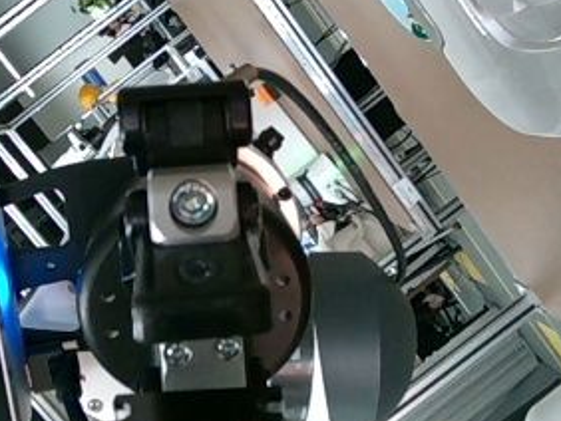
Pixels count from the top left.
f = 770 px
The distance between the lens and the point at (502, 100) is 53.1 cm.
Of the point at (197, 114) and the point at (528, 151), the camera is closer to the point at (197, 114).
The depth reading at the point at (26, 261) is 24.7 cm.
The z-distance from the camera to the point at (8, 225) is 26.8 cm.
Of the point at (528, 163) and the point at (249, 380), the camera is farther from the point at (528, 163).
